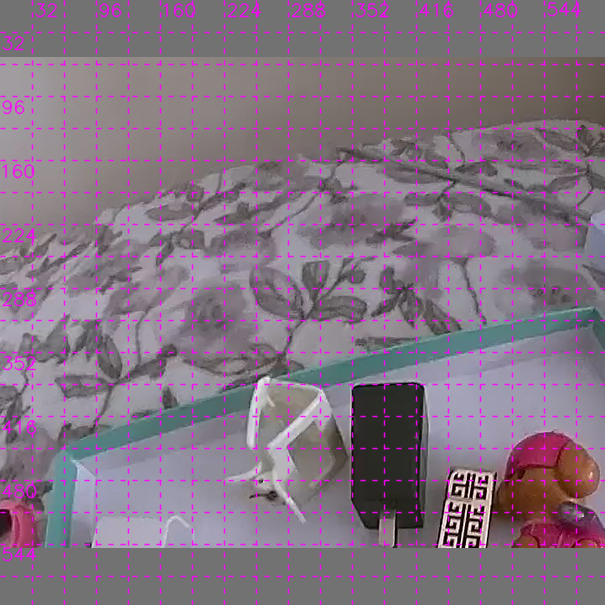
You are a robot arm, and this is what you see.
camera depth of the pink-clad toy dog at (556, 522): 15.1 centimeters
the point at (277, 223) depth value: 38.8 centimeters
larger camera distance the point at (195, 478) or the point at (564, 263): the point at (564, 263)
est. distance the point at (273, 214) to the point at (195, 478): 22.0 centimeters
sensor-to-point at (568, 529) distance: 14.5 centimeters
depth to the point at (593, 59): 41.3 centimeters
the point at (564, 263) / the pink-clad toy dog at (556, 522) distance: 18.9 centimeters
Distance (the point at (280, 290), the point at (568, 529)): 22.0 centimeters
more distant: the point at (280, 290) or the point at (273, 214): the point at (273, 214)
